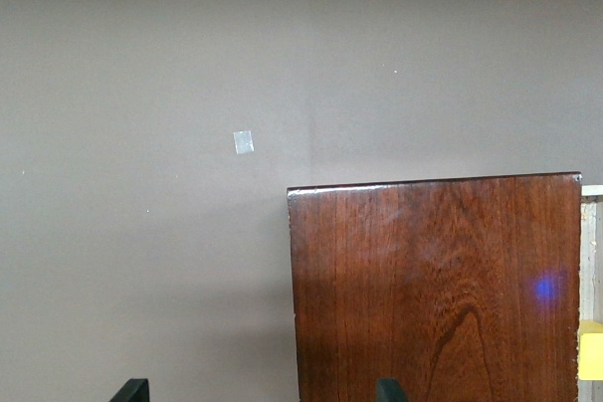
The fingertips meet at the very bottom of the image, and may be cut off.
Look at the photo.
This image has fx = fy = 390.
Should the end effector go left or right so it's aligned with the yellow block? right
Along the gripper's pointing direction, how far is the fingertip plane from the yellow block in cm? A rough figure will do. 21 cm
